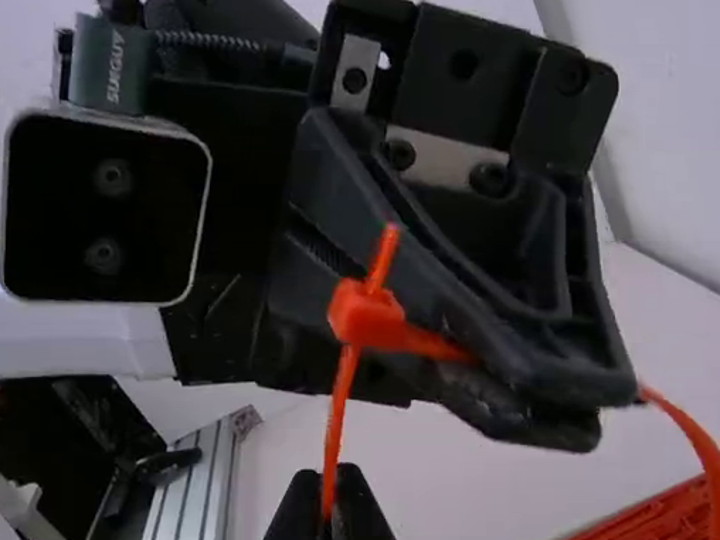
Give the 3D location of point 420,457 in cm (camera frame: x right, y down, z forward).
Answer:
(7.2, 22.4, 66.3)

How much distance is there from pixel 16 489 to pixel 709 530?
3.584 ft

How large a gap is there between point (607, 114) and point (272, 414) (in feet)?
2.71

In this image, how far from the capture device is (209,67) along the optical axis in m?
0.18

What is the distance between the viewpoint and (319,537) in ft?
0.23

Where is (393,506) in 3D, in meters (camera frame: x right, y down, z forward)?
(0.037, 0.266, 0.617)

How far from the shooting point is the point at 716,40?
0.53 metres

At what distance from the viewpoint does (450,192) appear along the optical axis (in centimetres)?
11.9

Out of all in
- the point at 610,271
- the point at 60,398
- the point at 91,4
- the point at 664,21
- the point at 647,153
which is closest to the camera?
the point at 664,21

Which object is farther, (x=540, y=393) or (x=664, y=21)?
(x=664, y=21)

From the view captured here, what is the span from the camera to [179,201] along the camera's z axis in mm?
126

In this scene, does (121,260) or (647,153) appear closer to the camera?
(121,260)

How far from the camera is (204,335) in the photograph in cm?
22.1

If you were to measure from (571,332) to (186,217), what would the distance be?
8.8 centimetres

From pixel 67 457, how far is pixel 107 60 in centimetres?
225.9

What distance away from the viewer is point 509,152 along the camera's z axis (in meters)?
0.13

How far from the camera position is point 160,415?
0.86 m
